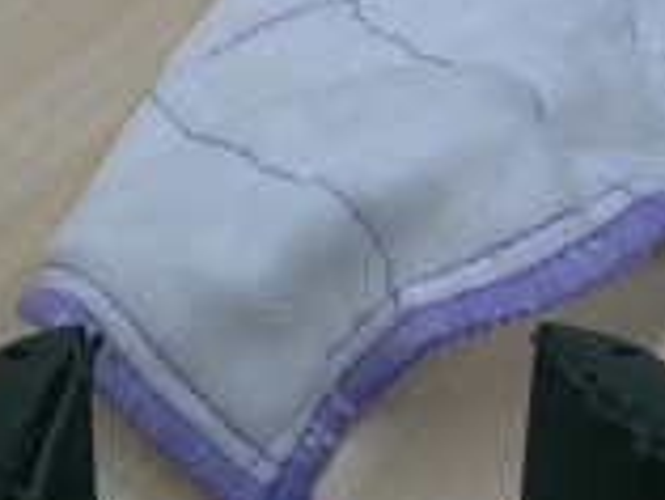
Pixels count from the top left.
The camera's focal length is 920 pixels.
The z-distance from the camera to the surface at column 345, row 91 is 16.8 cm.
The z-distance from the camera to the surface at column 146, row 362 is 13.5 cm.
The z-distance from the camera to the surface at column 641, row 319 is 16.2 cm.
